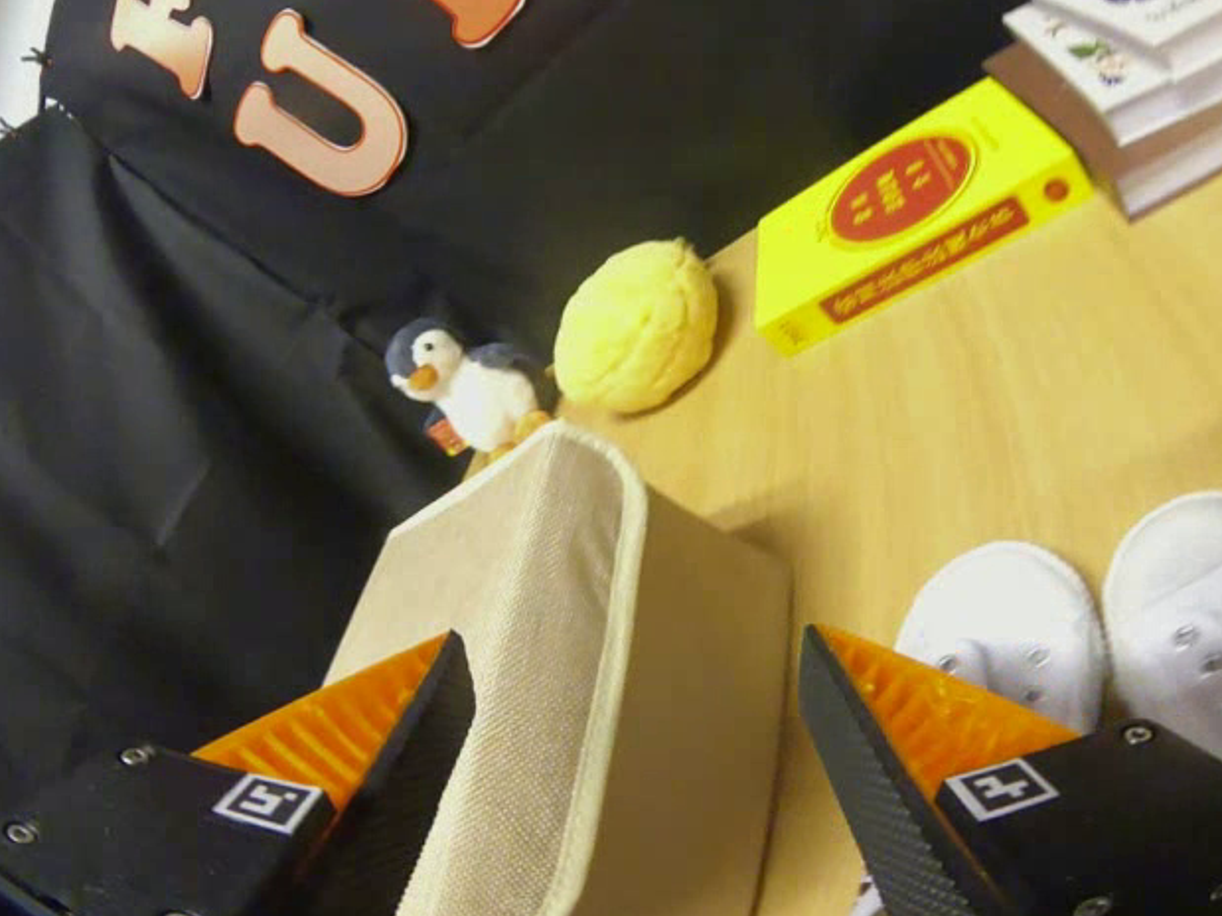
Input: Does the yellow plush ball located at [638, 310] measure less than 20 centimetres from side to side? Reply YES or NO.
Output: YES
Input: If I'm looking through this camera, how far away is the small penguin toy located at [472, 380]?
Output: Approx. 75.4 centimetres
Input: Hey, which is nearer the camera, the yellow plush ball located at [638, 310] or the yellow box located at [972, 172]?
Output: The yellow box
